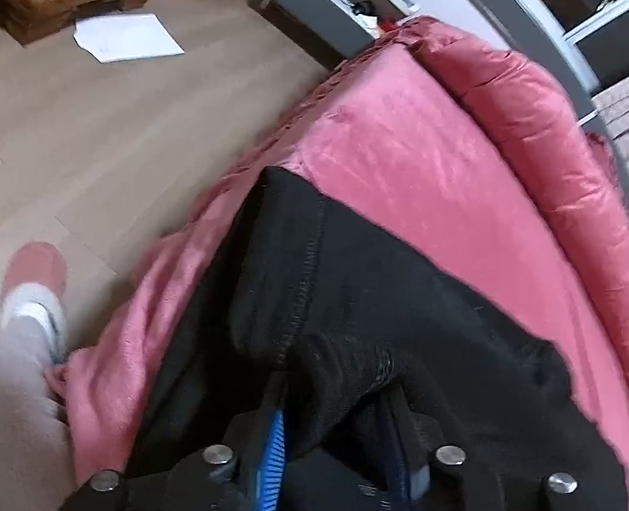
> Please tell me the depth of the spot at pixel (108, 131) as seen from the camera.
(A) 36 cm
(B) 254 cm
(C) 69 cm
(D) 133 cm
(C) 69 cm
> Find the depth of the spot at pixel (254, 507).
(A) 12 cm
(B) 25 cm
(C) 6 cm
(C) 6 cm
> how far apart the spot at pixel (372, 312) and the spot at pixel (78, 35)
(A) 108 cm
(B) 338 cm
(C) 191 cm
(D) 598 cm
(A) 108 cm
